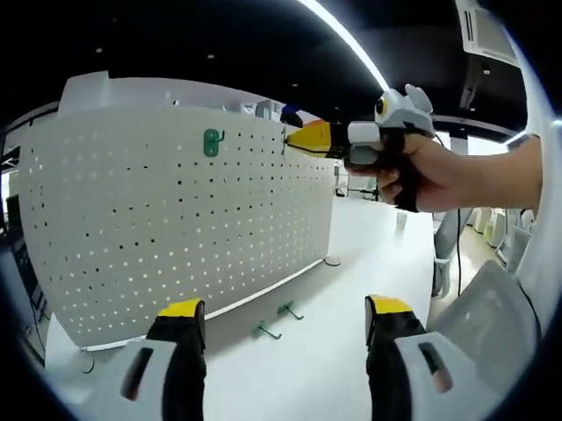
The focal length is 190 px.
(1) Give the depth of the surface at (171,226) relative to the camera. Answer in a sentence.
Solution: The depth of the surface at (171,226) is 23.6 cm.
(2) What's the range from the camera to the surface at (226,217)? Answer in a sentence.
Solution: From the viewpoint of this photo, the surface at (226,217) is 30.3 cm away.
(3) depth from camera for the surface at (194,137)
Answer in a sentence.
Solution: Relative to the camera, the surface at (194,137) sits at a depth of 23.5 cm.
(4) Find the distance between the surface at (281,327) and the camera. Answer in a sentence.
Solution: From where the picture was taken, the surface at (281,327) is about 29.8 cm away.
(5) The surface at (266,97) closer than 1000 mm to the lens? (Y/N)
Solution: N.
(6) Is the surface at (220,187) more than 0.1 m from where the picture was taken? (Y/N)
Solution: Y.
